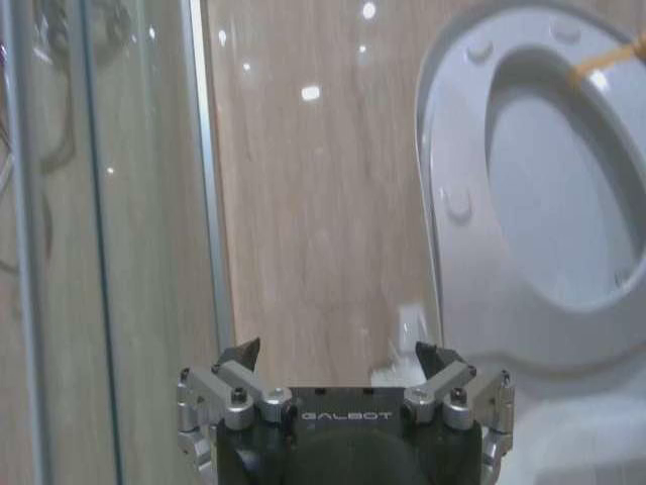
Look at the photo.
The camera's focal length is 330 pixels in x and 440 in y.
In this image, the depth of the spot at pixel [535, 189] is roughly 493 mm.
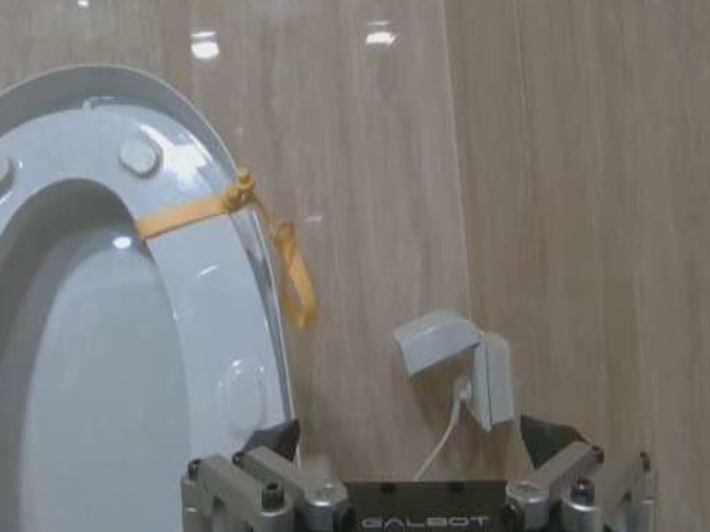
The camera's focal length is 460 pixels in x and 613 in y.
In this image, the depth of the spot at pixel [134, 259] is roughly 463 mm.
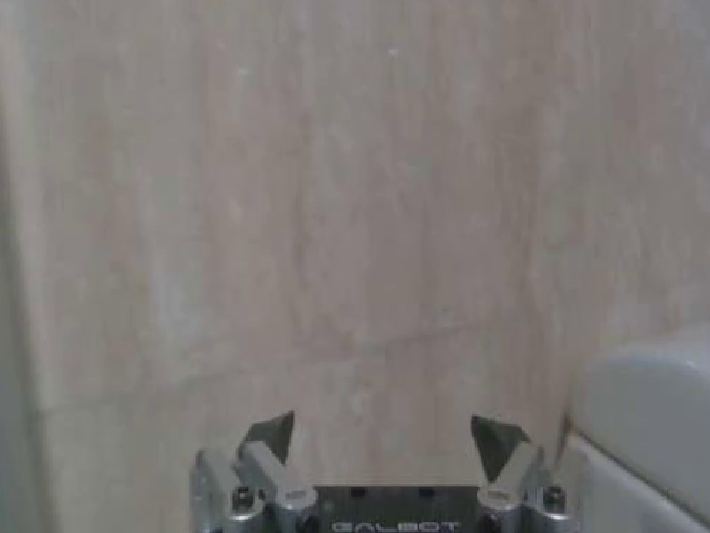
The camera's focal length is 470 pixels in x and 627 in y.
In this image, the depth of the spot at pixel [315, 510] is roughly 125 mm.
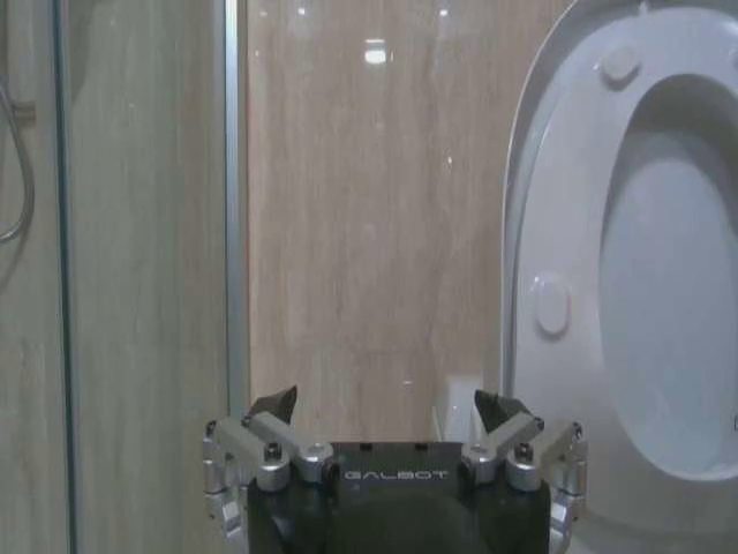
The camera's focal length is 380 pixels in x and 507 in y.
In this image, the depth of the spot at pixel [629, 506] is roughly 391 mm.
